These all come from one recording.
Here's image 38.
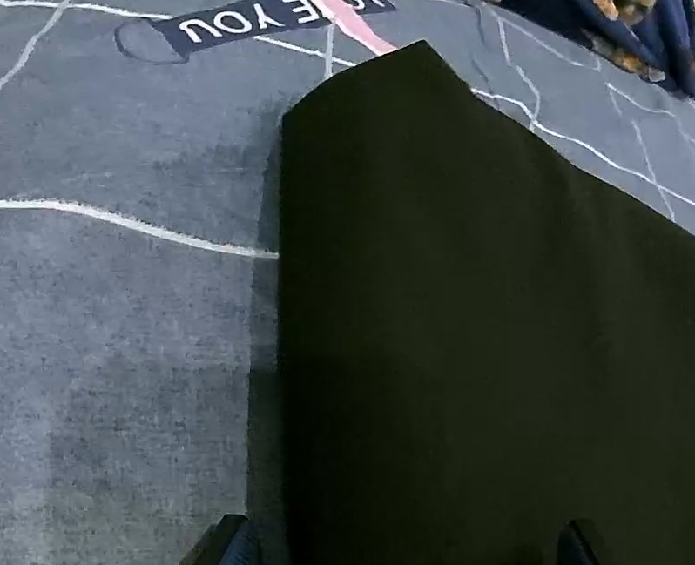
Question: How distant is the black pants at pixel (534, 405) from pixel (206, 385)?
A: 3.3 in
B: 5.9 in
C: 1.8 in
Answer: A

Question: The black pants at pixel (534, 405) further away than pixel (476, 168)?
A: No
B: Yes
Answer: A

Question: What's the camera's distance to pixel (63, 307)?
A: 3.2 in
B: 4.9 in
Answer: B

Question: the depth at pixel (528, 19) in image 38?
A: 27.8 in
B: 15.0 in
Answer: B

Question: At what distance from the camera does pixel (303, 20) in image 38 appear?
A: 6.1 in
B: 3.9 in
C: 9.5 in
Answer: C

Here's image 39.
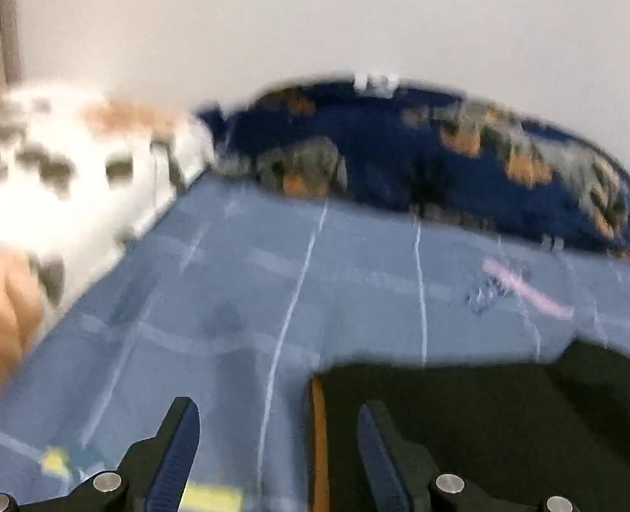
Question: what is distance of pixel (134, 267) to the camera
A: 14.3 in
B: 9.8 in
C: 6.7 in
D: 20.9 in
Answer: A

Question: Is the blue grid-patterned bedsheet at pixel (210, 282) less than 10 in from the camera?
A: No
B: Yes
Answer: A

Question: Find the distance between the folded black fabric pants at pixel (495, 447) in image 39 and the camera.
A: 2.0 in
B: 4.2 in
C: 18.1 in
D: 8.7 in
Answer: D

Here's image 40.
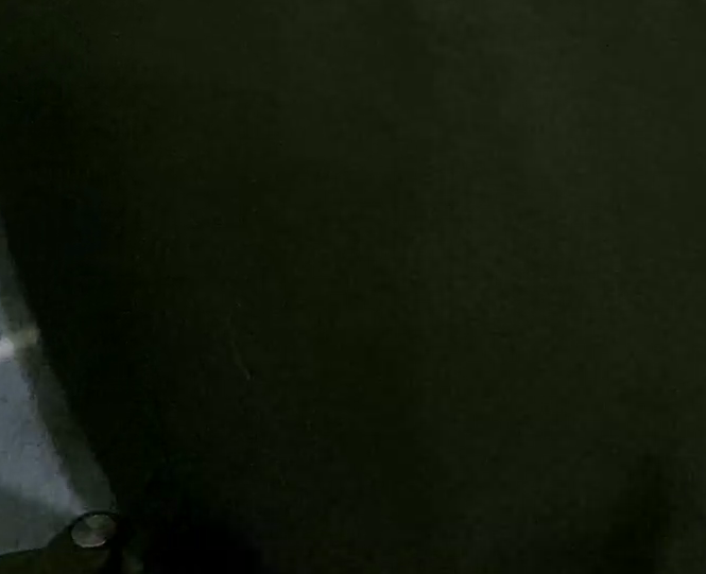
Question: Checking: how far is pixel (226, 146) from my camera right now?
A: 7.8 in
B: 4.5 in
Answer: B

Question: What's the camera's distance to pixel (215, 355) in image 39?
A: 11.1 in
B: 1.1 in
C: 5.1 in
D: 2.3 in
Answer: A

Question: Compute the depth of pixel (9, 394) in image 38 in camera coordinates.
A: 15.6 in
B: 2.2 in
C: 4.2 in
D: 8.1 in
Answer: C

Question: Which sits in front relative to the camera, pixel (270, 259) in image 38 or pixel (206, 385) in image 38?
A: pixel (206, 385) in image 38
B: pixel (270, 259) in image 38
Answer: A

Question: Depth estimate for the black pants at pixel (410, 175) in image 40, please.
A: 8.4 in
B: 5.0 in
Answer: B

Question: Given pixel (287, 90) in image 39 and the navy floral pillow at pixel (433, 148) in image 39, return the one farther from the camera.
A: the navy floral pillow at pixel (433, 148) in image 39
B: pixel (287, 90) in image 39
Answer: B

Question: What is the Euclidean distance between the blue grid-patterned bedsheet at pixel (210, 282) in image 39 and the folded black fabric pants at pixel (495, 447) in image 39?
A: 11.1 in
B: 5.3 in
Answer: A

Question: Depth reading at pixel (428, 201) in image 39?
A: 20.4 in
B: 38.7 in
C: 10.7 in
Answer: A

